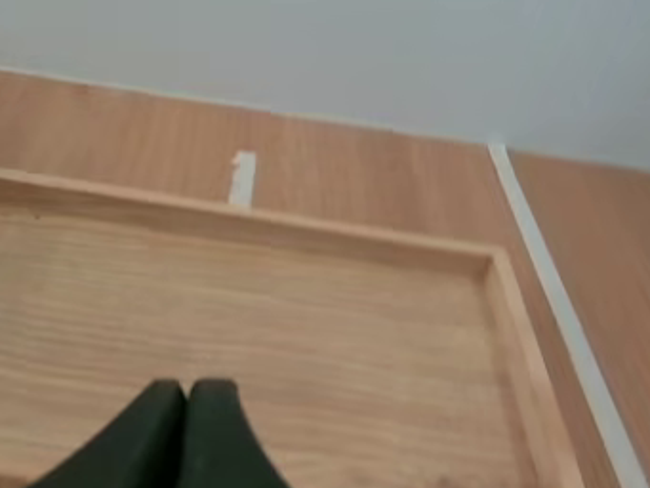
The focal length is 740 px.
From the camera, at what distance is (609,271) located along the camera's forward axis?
40.8cm

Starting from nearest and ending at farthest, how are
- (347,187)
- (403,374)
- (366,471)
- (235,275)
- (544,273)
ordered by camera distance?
(366,471), (403,374), (235,275), (544,273), (347,187)

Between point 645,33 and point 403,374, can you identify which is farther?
point 645,33

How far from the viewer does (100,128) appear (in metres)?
0.43

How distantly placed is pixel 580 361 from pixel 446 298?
66mm

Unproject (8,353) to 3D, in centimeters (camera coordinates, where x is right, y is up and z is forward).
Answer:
(-11.9, -4.1, 27.1)

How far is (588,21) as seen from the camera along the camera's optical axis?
0.45 meters

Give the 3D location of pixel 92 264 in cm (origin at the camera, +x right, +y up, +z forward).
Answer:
(-10.2, -0.9, 32.0)

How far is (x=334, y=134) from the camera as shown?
0.47 meters

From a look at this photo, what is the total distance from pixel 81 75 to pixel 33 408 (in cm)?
27.8

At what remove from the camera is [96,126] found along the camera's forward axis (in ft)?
1.41

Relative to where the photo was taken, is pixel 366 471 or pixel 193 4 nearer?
pixel 366 471

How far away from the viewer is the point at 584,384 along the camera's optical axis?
1.093 ft

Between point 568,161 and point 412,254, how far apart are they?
0.662ft

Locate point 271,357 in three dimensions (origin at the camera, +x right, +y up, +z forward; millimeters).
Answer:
(-22, -45, 298)

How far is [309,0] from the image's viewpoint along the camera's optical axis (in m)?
0.44

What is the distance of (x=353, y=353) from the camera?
0.31m

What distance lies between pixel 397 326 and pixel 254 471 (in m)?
0.24

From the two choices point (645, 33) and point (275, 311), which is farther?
point (645, 33)

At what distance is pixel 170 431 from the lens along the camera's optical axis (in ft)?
0.32

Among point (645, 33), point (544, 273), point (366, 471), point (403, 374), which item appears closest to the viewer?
point (366, 471)

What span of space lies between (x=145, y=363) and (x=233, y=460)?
0.662ft

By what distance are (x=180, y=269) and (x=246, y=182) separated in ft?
0.32
